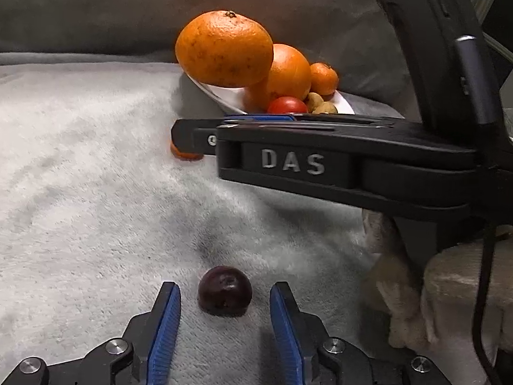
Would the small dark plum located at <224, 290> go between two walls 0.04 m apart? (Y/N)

Y

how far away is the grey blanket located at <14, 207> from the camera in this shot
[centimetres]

13.2 cm

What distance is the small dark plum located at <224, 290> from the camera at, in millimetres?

123 mm

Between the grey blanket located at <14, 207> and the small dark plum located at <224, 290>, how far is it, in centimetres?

12.0 cm

